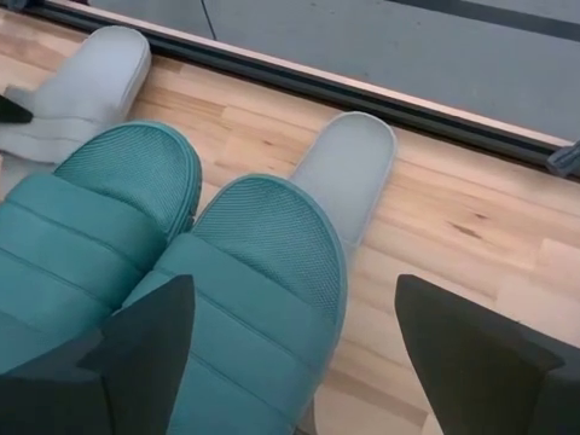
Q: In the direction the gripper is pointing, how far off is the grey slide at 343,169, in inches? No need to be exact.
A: 11 in
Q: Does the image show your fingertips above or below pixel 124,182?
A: below
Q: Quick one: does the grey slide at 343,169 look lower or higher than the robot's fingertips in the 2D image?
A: higher
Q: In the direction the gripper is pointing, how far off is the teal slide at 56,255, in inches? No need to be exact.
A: 3 in
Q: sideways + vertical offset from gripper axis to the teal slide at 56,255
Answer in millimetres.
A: 114 mm left, then 28 mm down
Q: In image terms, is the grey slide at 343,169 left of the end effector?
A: nope
